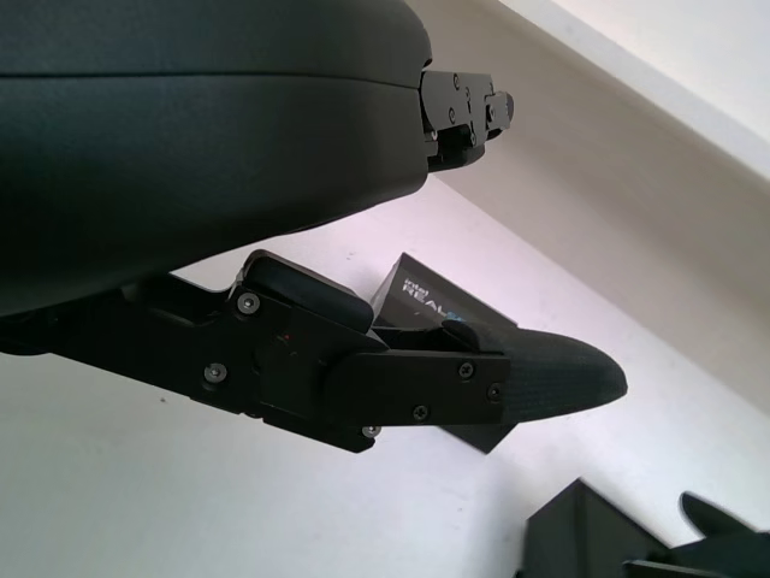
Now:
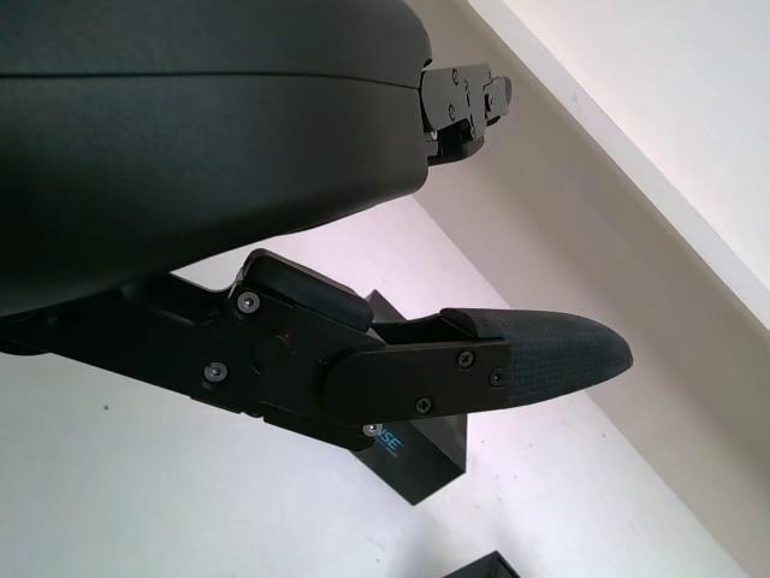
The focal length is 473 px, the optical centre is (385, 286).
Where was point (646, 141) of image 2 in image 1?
[655, 52]
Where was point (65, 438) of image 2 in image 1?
[132, 432]
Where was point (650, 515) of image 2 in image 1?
[741, 435]
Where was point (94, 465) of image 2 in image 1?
[164, 453]
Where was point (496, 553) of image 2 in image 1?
[579, 479]
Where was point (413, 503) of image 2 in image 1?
[485, 452]
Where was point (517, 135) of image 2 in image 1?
[518, 80]
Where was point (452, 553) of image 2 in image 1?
[537, 491]
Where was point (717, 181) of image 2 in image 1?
[742, 73]
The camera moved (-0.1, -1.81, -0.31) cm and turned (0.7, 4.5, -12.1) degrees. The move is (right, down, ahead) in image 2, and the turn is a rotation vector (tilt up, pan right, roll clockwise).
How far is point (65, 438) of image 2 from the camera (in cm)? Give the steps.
Match in image 1: (132, 432)
Lens distortion: small
Without the rotation = (132, 432) rotated by (-0.7, -4.5, 12.1) degrees = (54, 382)
Disparity in y = 382 − 438 = -56 px
Pixels from centre = 382 − 286 = 96 px
Depth = (focal length × move down − pixels from centre × move ahead) ÷ disparity = (473 × (-1.81) − 96 × (-0.31)) ÷ (-56) = (-856.13 − (-29.76)) ÷ (-56) = -826.37 ÷ (-56) = 14.8 cm
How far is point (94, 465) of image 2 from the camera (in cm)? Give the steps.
Match in image 1: (164, 453)
Lens distortion: small
Without the rotation = (164, 453) rotated by (-0.7, -4.5, 12.1) degrees = (83, 410)
Disparity in y = 410 − 465 = -55 px
Pixels from centre = 410 − 286 = 124 px
Depth = (focal length × move down − pixels from centre × move ahead) ÷ disparity = (473 × (-1.81) − 124 × (-0.31)) ÷ (-55) = (-856.13 − (-38.44)) ÷ (-55) = -817.69 ÷ (-55) = 14.9 cm
